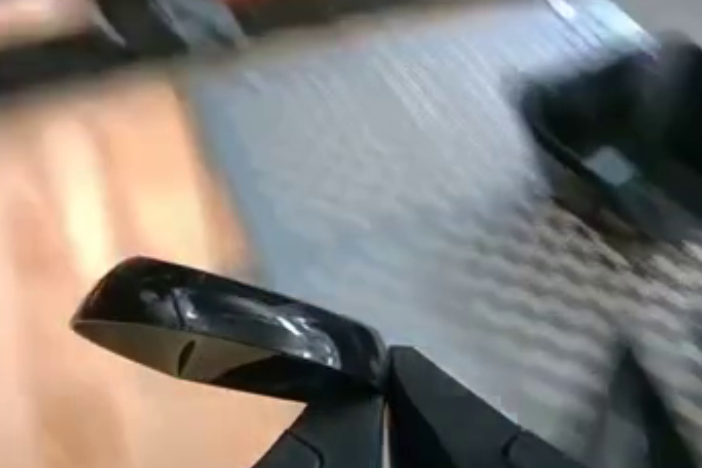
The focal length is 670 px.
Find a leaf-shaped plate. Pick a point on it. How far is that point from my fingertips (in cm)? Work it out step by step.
Where the fingertips would meet: at (397, 383), depth ≈ 10.9 cm
Leaf-shaped plate: at (226, 331), depth ≈ 9.5 cm
Forward = object depth - fingertip depth = 9.5 - 10.9 = -1.4 cm
Right of the fingertips ≈ -2.6 cm
Down from the fingertips ≈ -1.0 cm
Total distance = sqrt(forward^2 + right^2 + down^2) = sqrt((-1.4)^2 + (-2.6)^2 + (-1.0)^2) = 3.1 cm
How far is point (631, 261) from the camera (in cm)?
24.1
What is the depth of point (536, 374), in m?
0.211
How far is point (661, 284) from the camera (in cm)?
23.4
